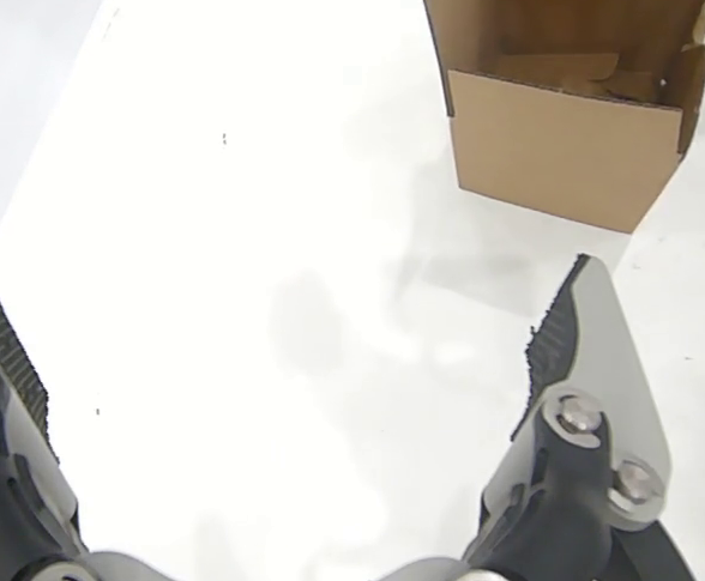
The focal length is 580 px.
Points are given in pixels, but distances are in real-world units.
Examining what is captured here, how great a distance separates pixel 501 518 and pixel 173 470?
25.4 centimetres

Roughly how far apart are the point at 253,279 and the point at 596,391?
0.238m

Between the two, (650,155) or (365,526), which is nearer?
(650,155)

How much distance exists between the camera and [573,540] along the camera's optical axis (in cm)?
7.6

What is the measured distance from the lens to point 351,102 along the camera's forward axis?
32.5 centimetres

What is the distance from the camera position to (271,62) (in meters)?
0.343

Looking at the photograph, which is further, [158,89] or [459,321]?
[158,89]

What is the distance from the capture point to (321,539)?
281 millimetres

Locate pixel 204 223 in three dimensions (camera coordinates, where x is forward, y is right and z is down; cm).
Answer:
(33.0, -8.7, -3.9)

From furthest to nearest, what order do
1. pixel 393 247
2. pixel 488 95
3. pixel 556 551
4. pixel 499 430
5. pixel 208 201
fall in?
pixel 208 201
pixel 393 247
pixel 499 430
pixel 488 95
pixel 556 551

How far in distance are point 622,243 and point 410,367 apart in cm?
11.2

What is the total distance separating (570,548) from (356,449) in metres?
0.217

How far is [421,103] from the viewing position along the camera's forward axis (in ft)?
1.036

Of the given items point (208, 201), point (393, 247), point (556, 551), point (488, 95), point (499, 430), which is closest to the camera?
point (556, 551)

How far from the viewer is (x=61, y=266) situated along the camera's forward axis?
34.7cm

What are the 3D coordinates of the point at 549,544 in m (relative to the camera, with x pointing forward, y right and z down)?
(0.075, 0.023, 0.030)

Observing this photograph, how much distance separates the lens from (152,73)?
1.190ft

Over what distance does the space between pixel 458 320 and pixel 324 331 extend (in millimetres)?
66

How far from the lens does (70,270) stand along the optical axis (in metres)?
0.344

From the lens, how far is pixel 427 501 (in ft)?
0.903

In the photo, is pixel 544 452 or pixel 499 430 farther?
pixel 499 430

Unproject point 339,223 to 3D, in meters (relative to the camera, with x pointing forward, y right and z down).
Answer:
(0.312, -0.007, -0.036)

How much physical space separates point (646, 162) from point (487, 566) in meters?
0.177
